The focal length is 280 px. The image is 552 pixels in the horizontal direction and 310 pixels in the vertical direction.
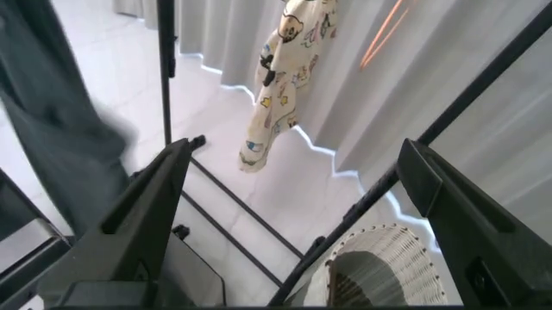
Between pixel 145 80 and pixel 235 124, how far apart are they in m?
0.553

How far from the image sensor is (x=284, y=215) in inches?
47.15

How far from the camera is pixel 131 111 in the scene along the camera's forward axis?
134.9 cm

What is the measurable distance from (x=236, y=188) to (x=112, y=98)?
774 mm

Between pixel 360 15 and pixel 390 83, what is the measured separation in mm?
280

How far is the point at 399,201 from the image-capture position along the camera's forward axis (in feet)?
4.406

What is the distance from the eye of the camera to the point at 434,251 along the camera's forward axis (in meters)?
1.262

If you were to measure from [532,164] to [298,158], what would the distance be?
0.895 m

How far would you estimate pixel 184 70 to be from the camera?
163.8cm

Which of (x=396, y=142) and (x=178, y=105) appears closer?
(x=396, y=142)

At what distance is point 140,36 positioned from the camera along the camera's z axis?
1727 mm

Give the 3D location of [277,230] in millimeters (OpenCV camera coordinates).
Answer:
(16, 316, 1145)

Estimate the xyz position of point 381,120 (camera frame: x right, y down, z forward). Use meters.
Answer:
(0.454, -0.137, 1.167)

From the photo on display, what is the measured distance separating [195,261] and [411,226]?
1046mm

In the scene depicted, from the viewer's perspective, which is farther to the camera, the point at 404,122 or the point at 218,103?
the point at 218,103

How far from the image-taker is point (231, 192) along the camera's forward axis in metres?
1.201

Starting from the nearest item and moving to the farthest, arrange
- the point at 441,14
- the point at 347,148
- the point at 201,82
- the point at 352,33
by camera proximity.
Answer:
the point at 441,14 → the point at 352,33 → the point at 347,148 → the point at 201,82

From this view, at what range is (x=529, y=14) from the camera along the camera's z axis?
2.510ft

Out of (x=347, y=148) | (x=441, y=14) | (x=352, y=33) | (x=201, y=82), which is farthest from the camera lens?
(x=201, y=82)

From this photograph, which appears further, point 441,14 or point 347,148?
point 347,148

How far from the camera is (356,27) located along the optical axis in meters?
1.078

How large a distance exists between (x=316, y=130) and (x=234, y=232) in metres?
0.672

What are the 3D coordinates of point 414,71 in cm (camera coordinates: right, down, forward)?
(51.5, -29.8, 101.2)
